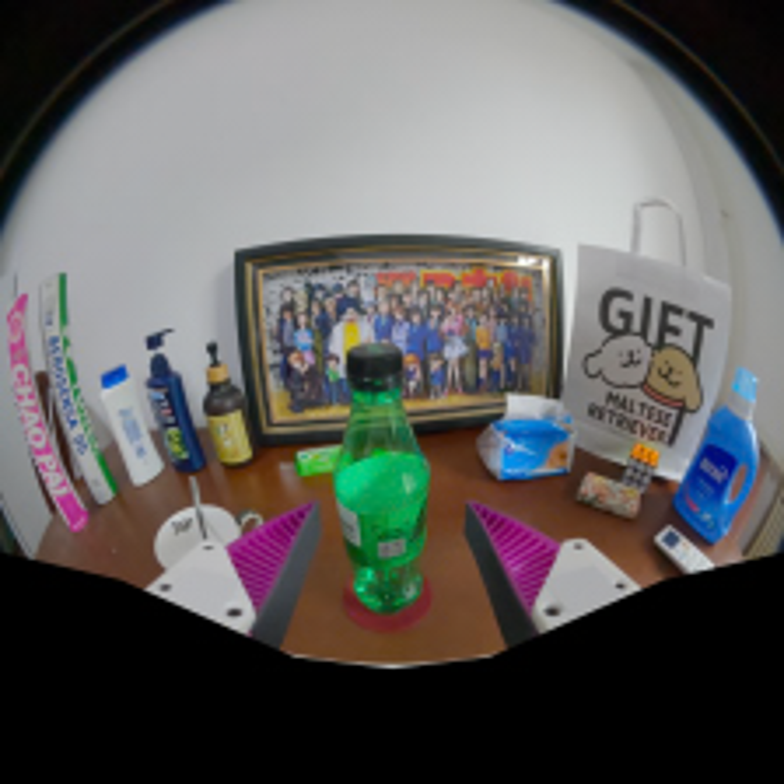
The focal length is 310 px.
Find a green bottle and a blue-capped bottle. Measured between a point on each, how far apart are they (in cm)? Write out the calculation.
Green bottle: at (383, 477), depth ≈ 17.0 cm
Blue-capped bottle: at (166, 386), depth ≈ 37.9 cm
Gap across the image ≈ 35.0 cm
Depth gap = 37.9 - 17.0 = 20.9 cm
Total distance = √(gap across the image² + depth gap²) = √(35.0² + 20.9²) = 40.8 cm
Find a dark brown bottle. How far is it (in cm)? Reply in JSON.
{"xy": [225, 404], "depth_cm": 42.4}
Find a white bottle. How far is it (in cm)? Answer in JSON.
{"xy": [138, 456], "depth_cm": 37.7}
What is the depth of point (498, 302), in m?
0.539
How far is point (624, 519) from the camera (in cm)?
30.3
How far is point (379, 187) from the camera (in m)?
0.481
